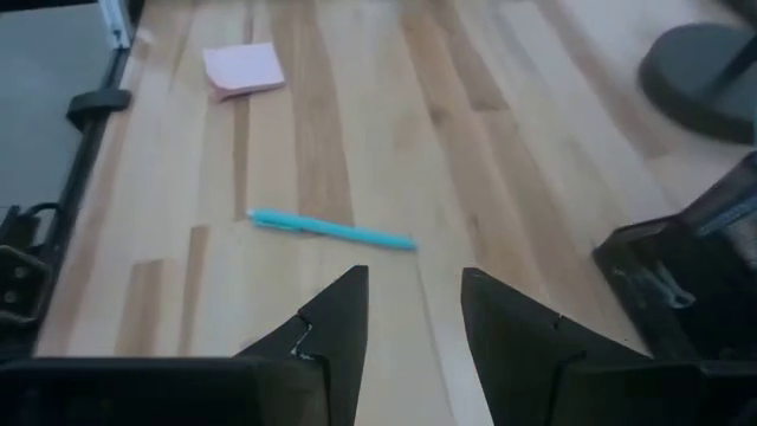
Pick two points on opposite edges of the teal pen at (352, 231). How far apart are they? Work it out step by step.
True size ~ 13.7 cm
Endpoints: (247, 214), (413, 242)
Size in the image = sqrt((413 - 247)**2 + (242 - 214)**2) = 168 px
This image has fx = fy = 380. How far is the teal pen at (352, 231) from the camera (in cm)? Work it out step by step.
Depth = focal length * true size / size in the image = 380 * 13.7 / 168 = 31.0 cm
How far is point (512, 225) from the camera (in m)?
0.31
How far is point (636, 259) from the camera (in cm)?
27.3
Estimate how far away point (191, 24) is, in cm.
46.7
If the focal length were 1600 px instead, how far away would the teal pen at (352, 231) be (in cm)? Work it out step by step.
Depth = focal length * true size / size in the image = 1600 * 13.7 / 168 = 130.5 cm
